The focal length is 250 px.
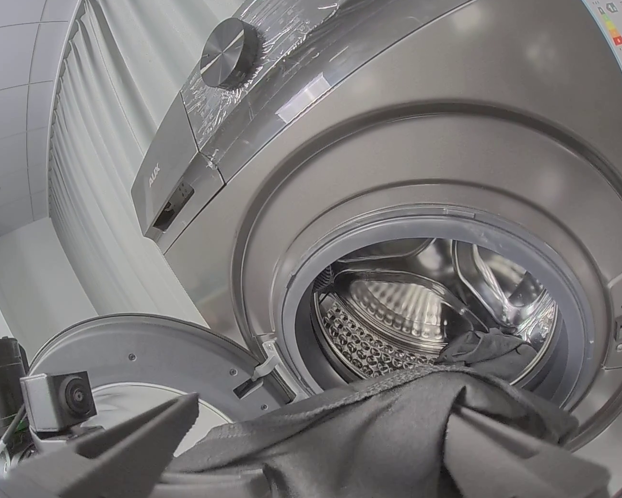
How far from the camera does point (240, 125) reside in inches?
7.73

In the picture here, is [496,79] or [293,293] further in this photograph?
[293,293]

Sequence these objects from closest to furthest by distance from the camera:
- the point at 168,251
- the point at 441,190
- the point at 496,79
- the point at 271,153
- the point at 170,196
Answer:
the point at 496,79
the point at 441,190
the point at 271,153
the point at 170,196
the point at 168,251

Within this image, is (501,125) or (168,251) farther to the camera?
(168,251)

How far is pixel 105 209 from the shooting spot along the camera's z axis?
59.28 inches

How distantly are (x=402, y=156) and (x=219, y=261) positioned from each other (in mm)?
227

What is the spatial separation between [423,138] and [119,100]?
5.164 ft

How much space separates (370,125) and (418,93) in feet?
0.124

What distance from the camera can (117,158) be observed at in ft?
3.909

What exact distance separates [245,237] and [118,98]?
57.95 inches

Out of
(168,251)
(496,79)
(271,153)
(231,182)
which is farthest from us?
(168,251)

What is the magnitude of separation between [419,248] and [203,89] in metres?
0.428

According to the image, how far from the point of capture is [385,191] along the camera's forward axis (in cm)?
18.0

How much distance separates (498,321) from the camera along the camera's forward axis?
0.426 m

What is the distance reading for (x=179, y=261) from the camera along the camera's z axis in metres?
0.337

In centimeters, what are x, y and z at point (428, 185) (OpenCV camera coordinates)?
(8.1, -4.5, 16.3)

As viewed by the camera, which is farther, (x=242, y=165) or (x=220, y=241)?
(x=220, y=241)

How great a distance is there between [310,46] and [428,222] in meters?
0.145

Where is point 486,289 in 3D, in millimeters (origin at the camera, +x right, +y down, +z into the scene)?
(341, 72, 422)

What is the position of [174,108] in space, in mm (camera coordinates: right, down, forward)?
(-147, -158, 234)

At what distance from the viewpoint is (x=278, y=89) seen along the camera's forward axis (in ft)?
0.557

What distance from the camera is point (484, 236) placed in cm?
15.0

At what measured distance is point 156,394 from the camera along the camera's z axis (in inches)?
9.78
